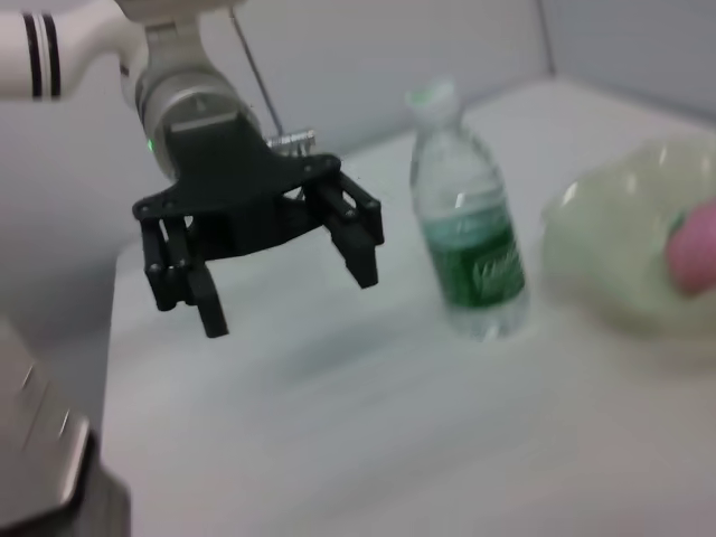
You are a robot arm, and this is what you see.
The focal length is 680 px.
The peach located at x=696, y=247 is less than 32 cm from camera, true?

No.

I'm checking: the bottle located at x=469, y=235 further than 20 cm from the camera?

Yes.

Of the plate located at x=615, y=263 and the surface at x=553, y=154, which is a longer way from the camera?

The farther one is the surface at x=553, y=154.

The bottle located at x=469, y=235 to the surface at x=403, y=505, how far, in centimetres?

~16.5 cm

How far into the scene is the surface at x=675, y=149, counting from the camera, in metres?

Roughly 0.514 m.

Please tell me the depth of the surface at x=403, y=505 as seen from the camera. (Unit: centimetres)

I'd estimate 37.4 cm.

